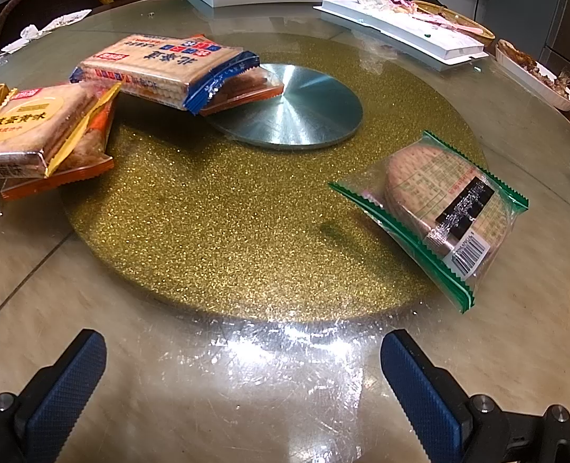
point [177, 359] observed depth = 13.2 cm
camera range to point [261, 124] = 19.7 cm
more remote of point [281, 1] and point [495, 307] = point [281, 1]
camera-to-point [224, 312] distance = 12.9 cm
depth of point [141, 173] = 17.0 cm
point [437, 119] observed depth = 23.7 cm
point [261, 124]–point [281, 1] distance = 37.4 cm
